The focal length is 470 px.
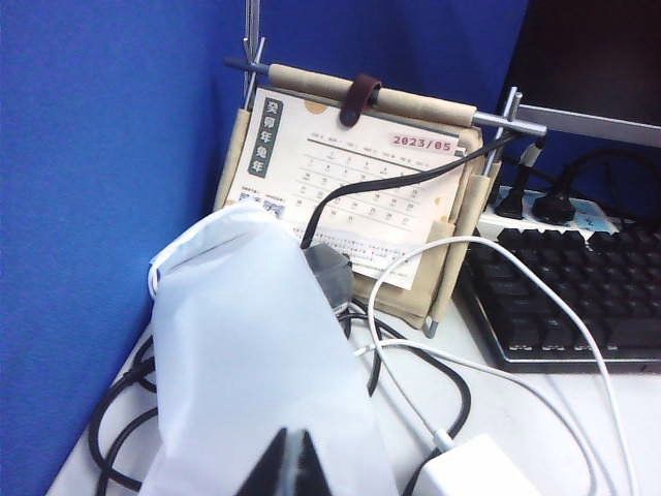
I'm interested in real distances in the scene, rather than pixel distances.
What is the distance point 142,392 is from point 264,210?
0.142m

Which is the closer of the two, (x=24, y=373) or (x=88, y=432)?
(x=24, y=373)

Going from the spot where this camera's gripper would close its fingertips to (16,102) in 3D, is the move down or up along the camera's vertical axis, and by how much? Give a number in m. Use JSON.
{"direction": "up", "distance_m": 0.090}

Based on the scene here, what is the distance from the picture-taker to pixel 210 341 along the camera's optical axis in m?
0.240

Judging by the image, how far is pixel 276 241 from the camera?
31.4 centimetres

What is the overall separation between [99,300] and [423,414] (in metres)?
0.189

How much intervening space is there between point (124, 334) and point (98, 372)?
0.102 ft

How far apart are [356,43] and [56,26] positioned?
1.193ft

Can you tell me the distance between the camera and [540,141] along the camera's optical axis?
1.252ft

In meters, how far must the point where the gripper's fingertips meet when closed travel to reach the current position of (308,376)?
0.129

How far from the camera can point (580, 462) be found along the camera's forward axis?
27.1cm

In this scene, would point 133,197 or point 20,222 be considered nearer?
point 20,222

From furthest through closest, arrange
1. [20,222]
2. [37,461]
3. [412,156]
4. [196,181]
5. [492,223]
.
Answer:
[492,223], [196,181], [412,156], [37,461], [20,222]

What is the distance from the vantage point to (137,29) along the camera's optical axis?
25.0 cm

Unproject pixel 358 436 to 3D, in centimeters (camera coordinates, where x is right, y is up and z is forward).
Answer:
(0.9, -8.2, 20.6)

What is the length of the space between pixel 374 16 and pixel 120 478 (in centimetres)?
45.6

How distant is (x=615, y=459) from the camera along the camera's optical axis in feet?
0.905

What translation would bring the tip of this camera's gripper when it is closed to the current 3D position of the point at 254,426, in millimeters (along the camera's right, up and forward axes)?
(-27, -38, 107)

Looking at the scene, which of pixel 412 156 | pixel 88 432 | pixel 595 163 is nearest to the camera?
pixel 88 432

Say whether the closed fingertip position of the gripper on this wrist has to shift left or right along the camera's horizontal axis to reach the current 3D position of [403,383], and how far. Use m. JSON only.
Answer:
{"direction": "right", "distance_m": 0.051}

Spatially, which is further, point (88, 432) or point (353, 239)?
point (353, 239)

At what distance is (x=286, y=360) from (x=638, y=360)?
0.834 feet

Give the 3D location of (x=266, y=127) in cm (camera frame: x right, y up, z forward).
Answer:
(-5.6, 9.5, 36.5)

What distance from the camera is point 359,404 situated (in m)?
0.214

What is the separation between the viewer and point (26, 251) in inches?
7.20

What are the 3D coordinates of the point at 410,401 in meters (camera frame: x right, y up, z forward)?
(0.042, -0.089, 0.275)

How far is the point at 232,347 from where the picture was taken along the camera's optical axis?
23.6 centimetres
